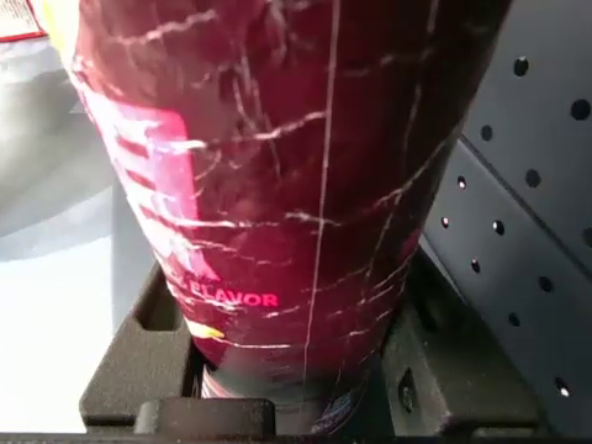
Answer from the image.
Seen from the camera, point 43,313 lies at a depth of 18.3 centimeters.
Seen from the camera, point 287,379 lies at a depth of 8.3 centimeters.
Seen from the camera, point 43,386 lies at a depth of 16.2 centimeters.
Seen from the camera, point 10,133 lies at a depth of 26.7 centimeters.
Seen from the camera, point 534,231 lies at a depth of 14.2 centimeters.
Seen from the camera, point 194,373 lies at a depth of 8.0 centimeters.
